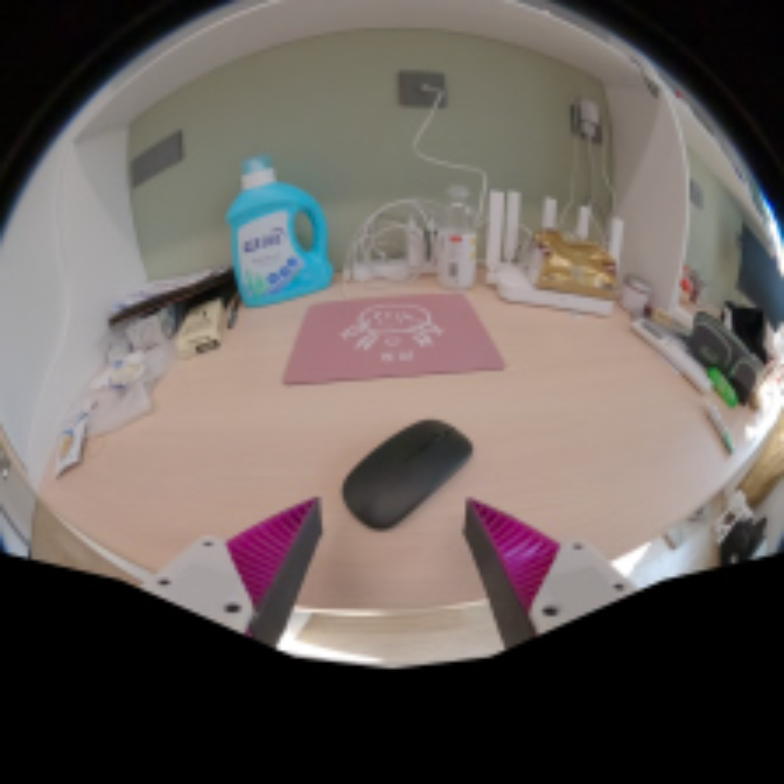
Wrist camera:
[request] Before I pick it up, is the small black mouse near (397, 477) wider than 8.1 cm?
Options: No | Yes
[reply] No
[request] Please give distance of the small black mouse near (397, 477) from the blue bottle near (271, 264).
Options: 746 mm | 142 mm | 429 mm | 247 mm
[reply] 429 mm
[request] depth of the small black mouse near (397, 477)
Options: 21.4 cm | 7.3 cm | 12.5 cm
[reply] 21.4 cm
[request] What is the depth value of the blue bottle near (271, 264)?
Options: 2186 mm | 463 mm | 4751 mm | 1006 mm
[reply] 463 mm
